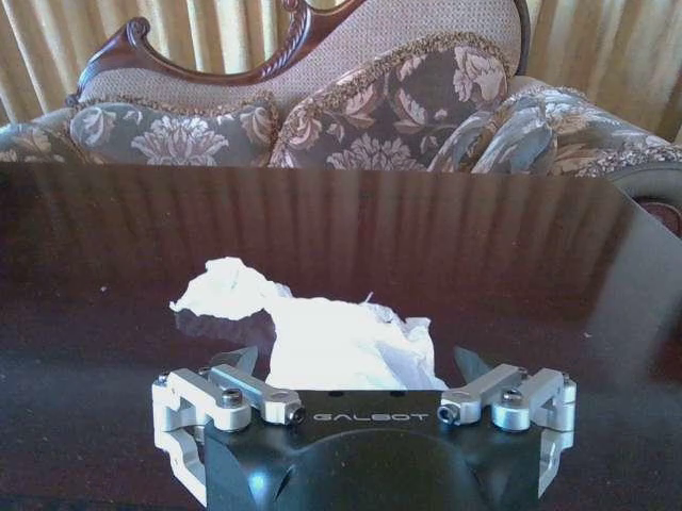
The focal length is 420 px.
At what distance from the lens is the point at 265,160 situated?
1.419 meters

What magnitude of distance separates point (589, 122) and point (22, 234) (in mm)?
1072

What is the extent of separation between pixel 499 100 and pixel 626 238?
3.399ft

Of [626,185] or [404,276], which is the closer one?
[404,276]

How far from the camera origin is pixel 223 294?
283mm

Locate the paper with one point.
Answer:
(320,339)

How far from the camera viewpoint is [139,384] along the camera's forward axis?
22.6 cm

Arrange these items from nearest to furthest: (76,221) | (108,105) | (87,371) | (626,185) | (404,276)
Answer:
1. (87,371)
2. (404,276)
3. (76,221)
4. (626,185)
5. (108,105)

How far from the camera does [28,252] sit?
33.3 centimetres

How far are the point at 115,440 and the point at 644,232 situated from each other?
42.1 centimetres

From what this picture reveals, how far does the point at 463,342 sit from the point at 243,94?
146.1cm

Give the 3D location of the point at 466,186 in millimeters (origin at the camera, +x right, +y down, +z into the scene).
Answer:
(138, -76, 445)

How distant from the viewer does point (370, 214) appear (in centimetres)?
39.1

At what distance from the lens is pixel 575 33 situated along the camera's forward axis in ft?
6.187

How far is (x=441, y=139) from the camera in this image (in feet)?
4.218

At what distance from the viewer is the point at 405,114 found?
128.1 centimetres

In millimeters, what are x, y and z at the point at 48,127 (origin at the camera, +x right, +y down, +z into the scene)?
(-972, -441, 1393)
